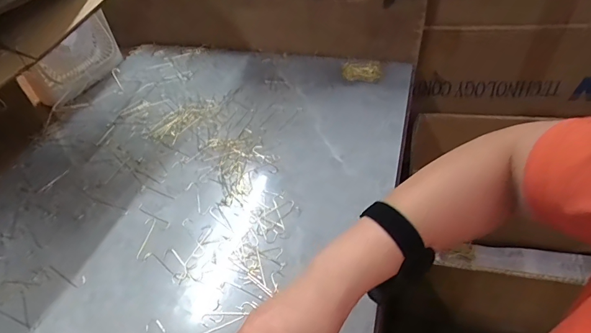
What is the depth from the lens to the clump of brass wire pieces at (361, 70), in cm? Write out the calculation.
Edges: (341, 70), (382, 72)
True size parallel to the image plane ~ 7.5 cm
Size in pixels = sqrt((382 - 341)**2 + (72 - 70)**2) = 41 px
Focal length ~ 390 px
Depth = focal length * true size / size in pixels = 390 * 7.5 / 41 = 71.3 cm
